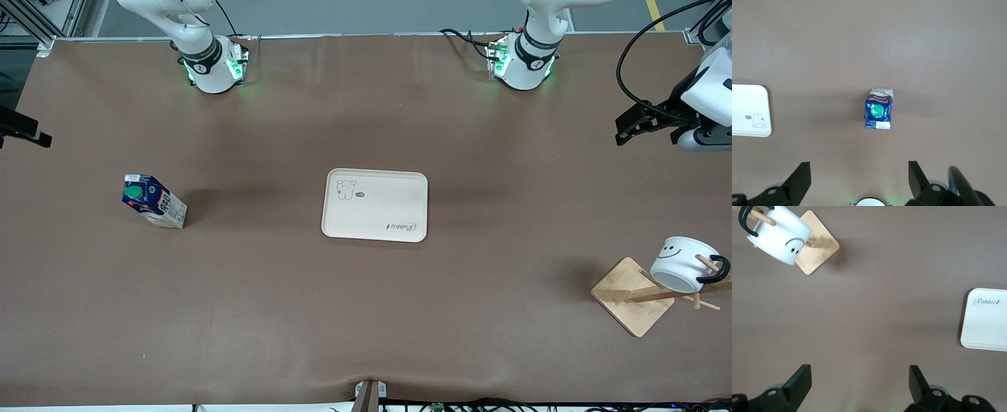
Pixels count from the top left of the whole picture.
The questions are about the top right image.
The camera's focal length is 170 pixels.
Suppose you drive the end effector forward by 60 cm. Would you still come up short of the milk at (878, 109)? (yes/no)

No

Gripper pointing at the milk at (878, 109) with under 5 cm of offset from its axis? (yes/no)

Yes

